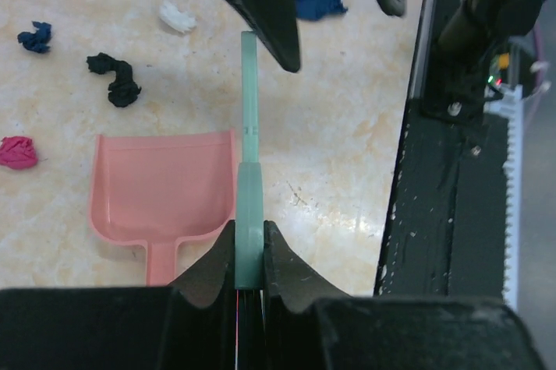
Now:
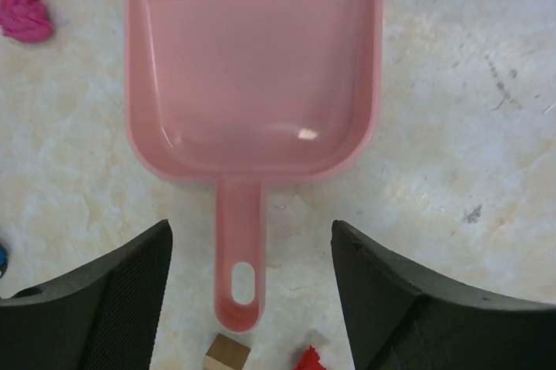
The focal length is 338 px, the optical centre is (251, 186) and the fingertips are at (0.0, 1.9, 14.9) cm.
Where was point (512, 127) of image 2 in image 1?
[304, 213]
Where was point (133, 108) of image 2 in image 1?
[93, 208]
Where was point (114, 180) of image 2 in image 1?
[62, 260]
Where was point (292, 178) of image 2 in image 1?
[192, 241]
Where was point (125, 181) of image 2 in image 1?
[72, 260]
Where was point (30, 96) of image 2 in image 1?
[3, 204]
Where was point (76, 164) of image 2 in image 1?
[31, 251]
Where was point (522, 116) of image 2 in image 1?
[307, 208]
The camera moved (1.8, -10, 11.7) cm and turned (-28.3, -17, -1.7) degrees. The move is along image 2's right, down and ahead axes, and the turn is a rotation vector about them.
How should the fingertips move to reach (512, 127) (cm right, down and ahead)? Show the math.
In image 1: (304, 213)
Lens distortion: small
Corrected for the turn = (304, 213) rotated by (28.3, 17, 1.7) degrees = (430, 33)
Shift in y = 33 - 127 = -94 px
Pixels from centre = 33 - 186 = -153 px
Depth = (focal length × move down - pixels from centre × move ahead) / shift = (338 × (-10) - (-153) × 11.7) / (-94) = (-3380 - (-1790.1)) / (-94) = -1589.9 / (-94) = 16.9 cm
Right of the camera ≈ 13.2 cm
Down from the camera ≈ -3.0 cm
From the fingertips = (right, down, depth) - fingertips = (13.2, -3.0, 16.9) - (0.0, 1.9, 14.9) = (13.2, -4.9, 2.0) cm
Between the fingers? no
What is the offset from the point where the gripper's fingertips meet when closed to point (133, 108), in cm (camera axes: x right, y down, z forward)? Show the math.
In image 1: (93, 208)
Lens distortion: small
Corrected for the turn = (93, 208) rotated by (28.3, 17, 1.7) degrees = (198, 33)
Shift in y = 33 - 108 = -75 px
Pixels from centre = 33 - 186 = -153 px
Depth = (focal length × move down - pixels from centre × move ahead) / shift = (338 × (-10) - (-153) × 11.7) / (-75) = (-3380 - (-1790.1)) / (-75) = -1589.9 / (-75) = 21.2 cm
Right of the camera = (x - centre x) × depth / focal length = (133 - 251) × 21.2 / 338 = -7.4 cm
Down from the camera = (y - centre y) × depth / focal length = (108 - 186) × 21.2 / 338 = -4.9 cm
From the fingertips = (right, down, depth) - fingertips = (-7.4, -4.9, 21.2) - (0.0, 1.9, 14.9) = (-7.4, -6.8, 6.3) cm
Between the fingers? no
